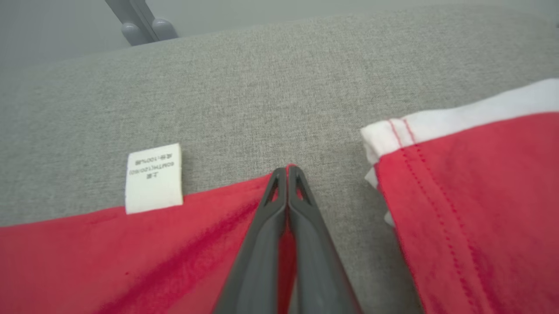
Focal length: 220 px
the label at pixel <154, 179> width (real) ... 3.0 cm
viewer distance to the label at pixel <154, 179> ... 10.8 cm
